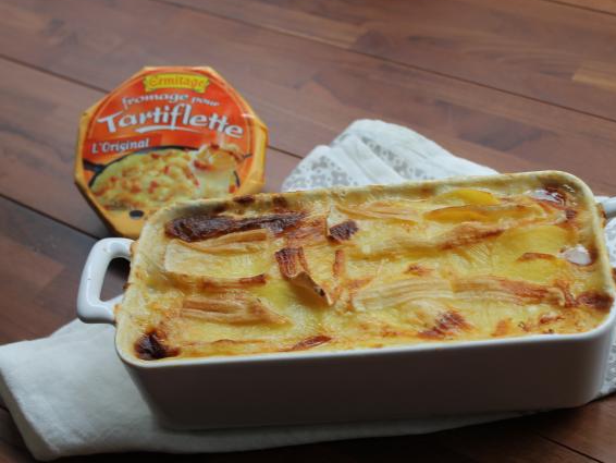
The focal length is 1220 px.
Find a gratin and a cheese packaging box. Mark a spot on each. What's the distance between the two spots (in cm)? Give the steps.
Gratin: pixel (369, 268), depth ≈ 66.9 cm
Cheese packaging box: pixel (167, 145), depth ≈ 85.5 cm
Offset in the image plane ≈ 15.9 cm
Depth offset = 85.5 − 66.9 = 18.6 cm
Total distance = √(offset in the image plane² + depth offset²) = √(15.9² + 18.6²) = 24.5 cm
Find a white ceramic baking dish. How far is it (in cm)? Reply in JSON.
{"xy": [378, 366], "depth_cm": 62.2}
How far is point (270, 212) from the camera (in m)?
0.704
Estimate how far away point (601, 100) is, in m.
0.891
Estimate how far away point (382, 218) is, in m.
0.688
